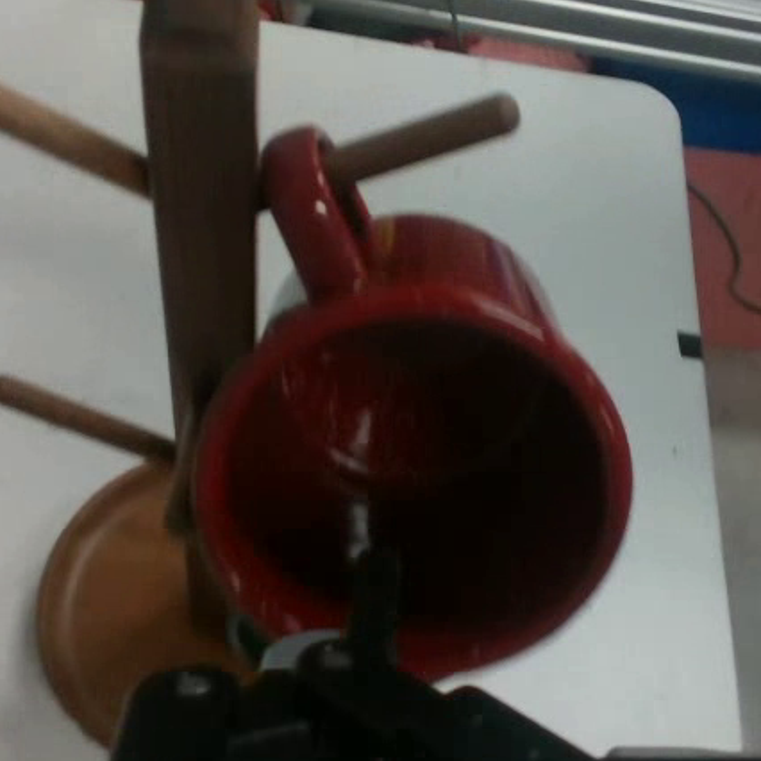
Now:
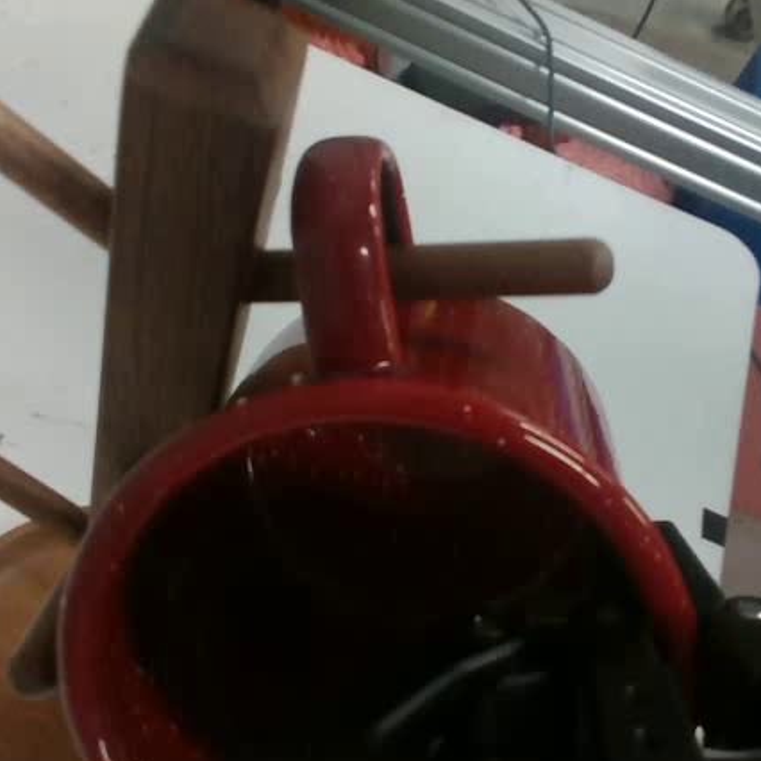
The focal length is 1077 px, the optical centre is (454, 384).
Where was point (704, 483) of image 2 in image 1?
[673, 309]
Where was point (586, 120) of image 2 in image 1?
[489, 16]
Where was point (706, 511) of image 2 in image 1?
[680, 333]
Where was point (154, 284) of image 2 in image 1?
[191, 215]
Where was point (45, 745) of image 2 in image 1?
[178, 655]
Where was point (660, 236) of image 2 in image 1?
[581, 104]
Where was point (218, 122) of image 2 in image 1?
[213, 76]
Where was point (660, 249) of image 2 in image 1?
[584, 115]
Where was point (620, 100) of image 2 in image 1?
out of view
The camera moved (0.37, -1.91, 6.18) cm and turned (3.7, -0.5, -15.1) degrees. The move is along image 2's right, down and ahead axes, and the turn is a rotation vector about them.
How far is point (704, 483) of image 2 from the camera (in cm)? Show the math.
Match in image 1: (673, 309)
Lens distortion: small
With the camera's turn undone = (673, 309) rotated by (-3.7, 0.5, 15.1) degrees = (685, 439)
Parallax in y = 439 - 483 = -44 px
Pixels from centre = 439 - 384 = 55 px
Depth = (focal length * move down - pixels from centre * move ahead) / parallax = (1077 * (-1.91) - 55 * 6.18) / (-44) = (-2057.07 - 339.9) / (-44) = -2396.97 / (-44) = 54.5 cm
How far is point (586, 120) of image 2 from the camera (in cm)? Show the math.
Match in image 1: (489, 16)
Lens distortion: small
With the camera's turn undone = (489, 16) rotated by (-3.7, 0.5, 15.1) degrees = (581, 114)
Parallax in y = 114 - 120 = -6 px, too small to triangulate
Estimated depth ≈ 84.6 cm
